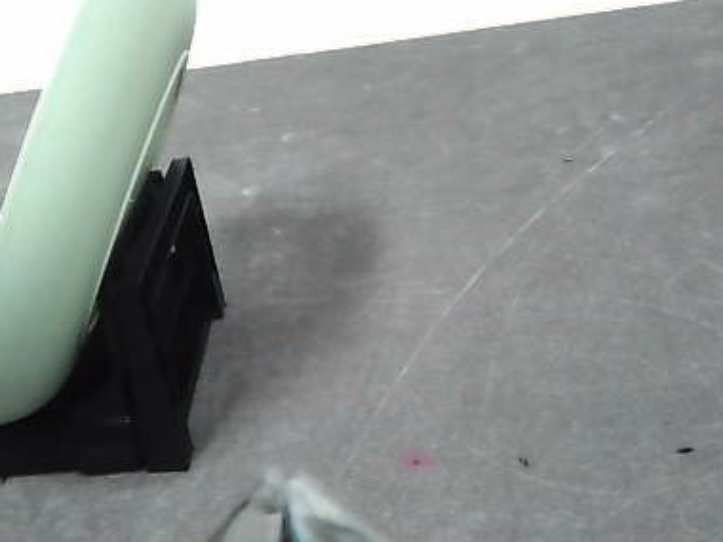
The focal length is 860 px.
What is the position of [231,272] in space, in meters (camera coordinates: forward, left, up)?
(0.441, 0.067, -0.001)

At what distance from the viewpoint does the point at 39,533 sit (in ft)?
0.962

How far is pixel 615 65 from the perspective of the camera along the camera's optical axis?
0.625 metres

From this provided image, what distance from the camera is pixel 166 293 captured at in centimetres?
32.0

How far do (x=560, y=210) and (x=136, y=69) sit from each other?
265mm

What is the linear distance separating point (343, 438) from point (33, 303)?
0.432 feet

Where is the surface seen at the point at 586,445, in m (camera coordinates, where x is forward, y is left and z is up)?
(0.304, -0.078, -0.061)

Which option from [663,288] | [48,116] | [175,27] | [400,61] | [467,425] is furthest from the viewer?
[400,61]

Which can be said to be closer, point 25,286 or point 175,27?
point 25,286

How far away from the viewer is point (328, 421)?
13.02 inches

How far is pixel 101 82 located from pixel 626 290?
0.803 ft

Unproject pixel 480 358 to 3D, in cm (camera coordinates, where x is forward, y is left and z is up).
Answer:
(35.5, -4.9, -3.6)

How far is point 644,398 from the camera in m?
0.323

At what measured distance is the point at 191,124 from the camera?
0.639m

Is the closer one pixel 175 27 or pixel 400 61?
pixel 175 27

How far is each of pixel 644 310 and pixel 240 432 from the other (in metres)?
0.175

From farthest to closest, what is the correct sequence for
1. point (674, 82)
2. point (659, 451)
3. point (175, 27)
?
point (674, 82)
point (659, 451)
point (175, 27)

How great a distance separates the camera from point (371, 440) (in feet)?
1.047

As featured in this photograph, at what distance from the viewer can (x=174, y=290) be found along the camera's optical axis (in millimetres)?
331

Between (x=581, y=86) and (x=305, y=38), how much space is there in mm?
259

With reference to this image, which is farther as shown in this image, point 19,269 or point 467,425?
point 467,425

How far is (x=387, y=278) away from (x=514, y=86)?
25.6 centimetres

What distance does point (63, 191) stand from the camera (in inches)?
9.11
